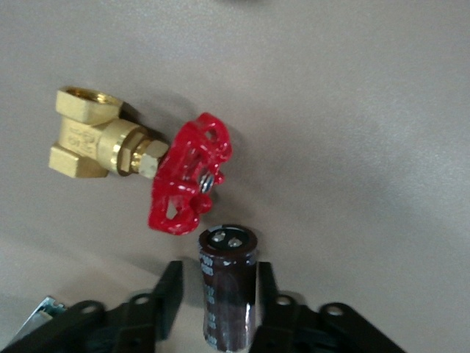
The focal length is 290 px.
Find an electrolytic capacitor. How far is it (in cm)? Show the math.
Location: (228, 287)
Endpoints: (203, 289), (255, 287)
Apparent size = sqrt((255 - 203)^2 + (289 - 287)^2) = 52 px
Actual size: about 2.6 cm
Distance = focal length * actual size / apparent size = 290 * 2.6 / 52 = 14.5 cm
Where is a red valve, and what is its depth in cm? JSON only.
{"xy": [187, 184], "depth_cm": 9.7}
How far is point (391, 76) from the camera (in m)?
0.13
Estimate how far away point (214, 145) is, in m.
0.11
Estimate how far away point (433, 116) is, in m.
0.13
